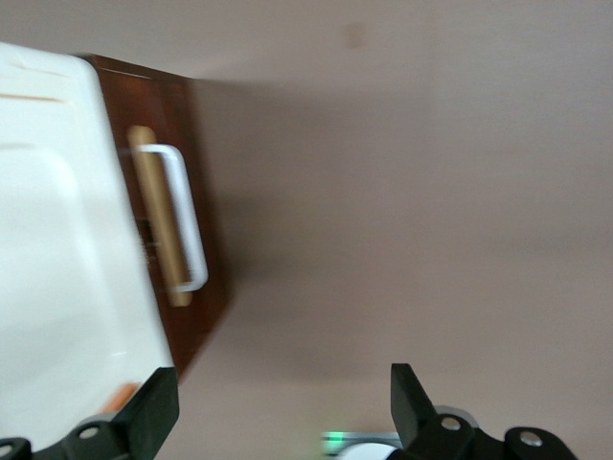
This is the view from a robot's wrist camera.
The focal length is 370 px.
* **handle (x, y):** (187, 216)
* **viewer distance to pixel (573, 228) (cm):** 51.0
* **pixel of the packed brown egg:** no packed brown egg in view
